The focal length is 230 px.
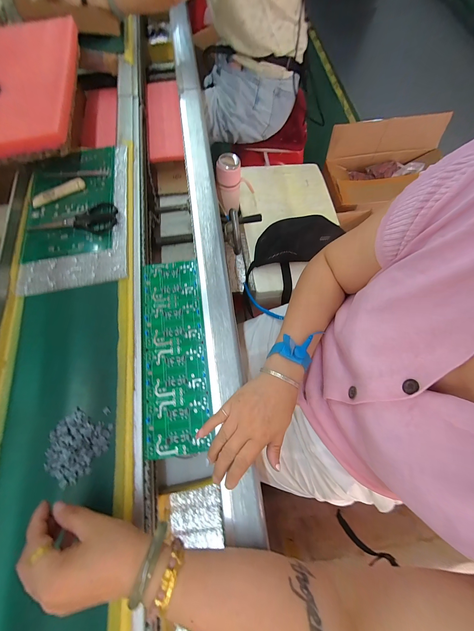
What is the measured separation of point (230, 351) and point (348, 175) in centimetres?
111.7

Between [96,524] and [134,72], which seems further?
[134,72]

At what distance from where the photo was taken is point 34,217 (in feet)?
1.37

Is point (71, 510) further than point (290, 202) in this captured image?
No

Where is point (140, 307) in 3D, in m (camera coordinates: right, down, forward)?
(-0.153, -0.013, 0.370)

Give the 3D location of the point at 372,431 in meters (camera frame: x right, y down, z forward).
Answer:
(0.143, 0.123, 0.247)

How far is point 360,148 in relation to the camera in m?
1.01

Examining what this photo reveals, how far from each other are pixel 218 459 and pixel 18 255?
0.46m

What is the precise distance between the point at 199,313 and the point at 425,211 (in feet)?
0.96

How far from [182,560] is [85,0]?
109.0 cm

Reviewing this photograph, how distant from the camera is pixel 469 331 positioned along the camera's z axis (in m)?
0.19

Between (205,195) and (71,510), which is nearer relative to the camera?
(71,510)

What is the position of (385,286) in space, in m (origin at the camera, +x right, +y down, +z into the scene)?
(0.157, -0.031, 0.246)

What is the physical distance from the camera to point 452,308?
194mm

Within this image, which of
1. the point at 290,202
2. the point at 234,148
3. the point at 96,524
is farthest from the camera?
the point at 234,148

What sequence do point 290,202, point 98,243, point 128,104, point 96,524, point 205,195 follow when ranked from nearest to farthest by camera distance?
1. point 96,524
2. point 98,243
3. point 205,195
4. point 128,104
5. point 290,202

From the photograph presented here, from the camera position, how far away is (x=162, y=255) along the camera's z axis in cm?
51.6

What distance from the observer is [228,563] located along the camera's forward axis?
9.31 inches

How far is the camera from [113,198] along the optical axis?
42.4cm

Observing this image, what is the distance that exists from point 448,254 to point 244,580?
348 millimetres

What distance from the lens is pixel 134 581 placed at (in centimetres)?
21.3

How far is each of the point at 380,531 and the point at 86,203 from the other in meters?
0.93

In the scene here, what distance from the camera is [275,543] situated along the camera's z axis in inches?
22.68
